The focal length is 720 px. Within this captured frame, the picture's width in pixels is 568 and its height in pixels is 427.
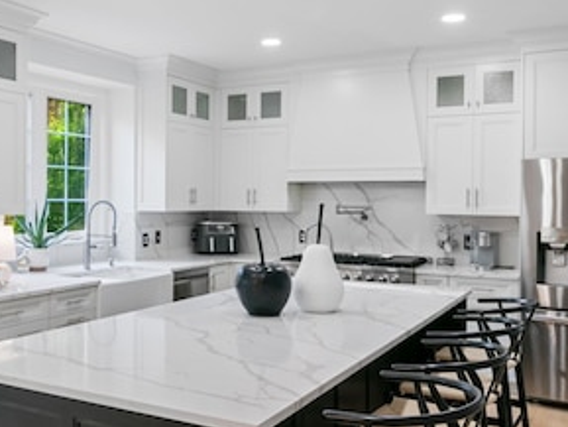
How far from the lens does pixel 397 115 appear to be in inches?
228

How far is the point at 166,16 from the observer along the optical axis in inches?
177

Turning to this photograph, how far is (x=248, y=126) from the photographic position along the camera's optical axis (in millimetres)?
6385

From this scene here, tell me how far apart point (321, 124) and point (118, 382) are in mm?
4313

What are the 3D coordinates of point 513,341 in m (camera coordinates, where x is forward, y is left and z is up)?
(3.11, -0.95, -0.53)

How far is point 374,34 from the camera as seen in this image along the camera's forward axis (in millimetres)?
5152

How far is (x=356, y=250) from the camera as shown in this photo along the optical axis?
634 cm

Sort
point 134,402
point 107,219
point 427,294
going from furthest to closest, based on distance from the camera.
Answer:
point 107,219 → point 427,294 → point 134,402

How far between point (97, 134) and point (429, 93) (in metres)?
2.72

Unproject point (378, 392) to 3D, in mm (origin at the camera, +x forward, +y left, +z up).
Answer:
(3371, -425, -825)

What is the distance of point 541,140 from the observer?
5143mm

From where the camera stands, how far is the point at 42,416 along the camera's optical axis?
2.07m

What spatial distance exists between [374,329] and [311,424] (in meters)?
0.47

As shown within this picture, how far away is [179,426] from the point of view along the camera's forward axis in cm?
186

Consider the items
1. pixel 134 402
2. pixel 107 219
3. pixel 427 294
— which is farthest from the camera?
pixel 107 219

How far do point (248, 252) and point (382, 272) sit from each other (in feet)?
5.21

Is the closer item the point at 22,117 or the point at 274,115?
the point at 22,117

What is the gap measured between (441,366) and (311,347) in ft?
1.45

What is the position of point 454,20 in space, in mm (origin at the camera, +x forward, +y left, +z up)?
(4791, -1095, 1252)

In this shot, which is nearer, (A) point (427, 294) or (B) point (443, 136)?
(A) point (427, 294)

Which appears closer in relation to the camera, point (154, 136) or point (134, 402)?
point (134, 402)

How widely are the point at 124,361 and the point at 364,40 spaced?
3679 millimetres

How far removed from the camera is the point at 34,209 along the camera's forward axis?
520 centimetres
